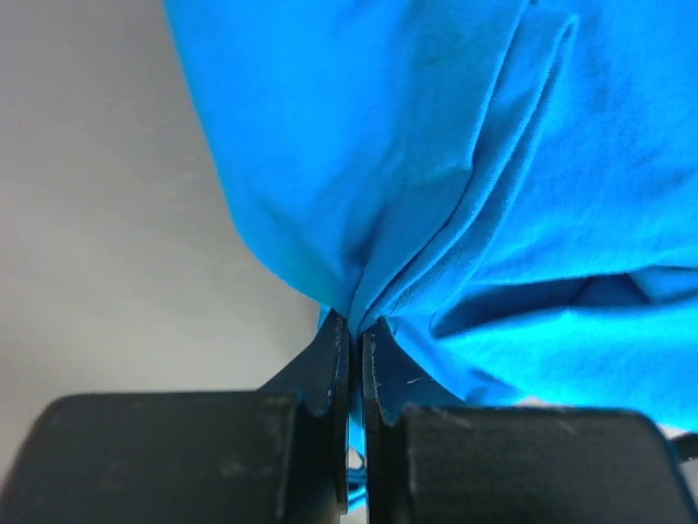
In the depth comparison of the surface at column 109, row 330 and the surface at column 628, row 23, the closer one is the surface at column 628, row 23.
Between the surface at column 264, row 37 and the surface at column 331, row 294, the object deeper in the scene is the surface at column 331, row 294.
The distance of the surface at column 628, row 23 from the surface at column 109, row 330 is about 21 cm.
The surface at column 92, row 468 lies at roughly 3 cm from the camera.
The segment joining the surface at column 652, row 225 and the surface at column 264, row 37 has a length of 12 cm.
Relative to the camera, the surface at column 519, row 286 sits at a depth of 15 cm.
The direct distance between the surface at column 92, row 468 and the surface at column 331, row 294 works out to 10 cm.
The distance from the camera to the surface at column 652, row 225 comes out to 13 cm.
